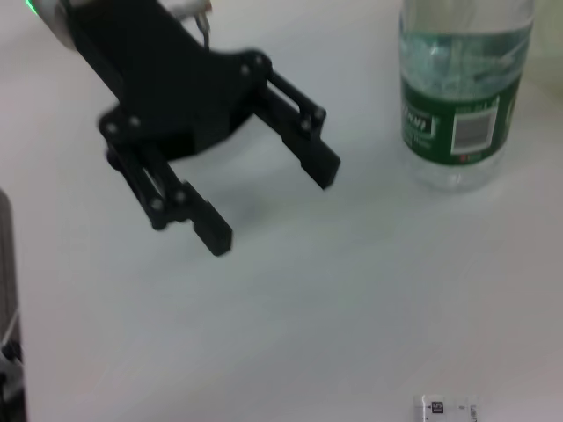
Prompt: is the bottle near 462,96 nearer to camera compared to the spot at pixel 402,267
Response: Yes.

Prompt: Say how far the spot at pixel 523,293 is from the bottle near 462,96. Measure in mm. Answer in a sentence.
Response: The distance from the spot at pixel 523,293 to the bottle near 462,96 is 107 mm.

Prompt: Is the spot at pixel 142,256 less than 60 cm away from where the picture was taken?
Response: Yes.

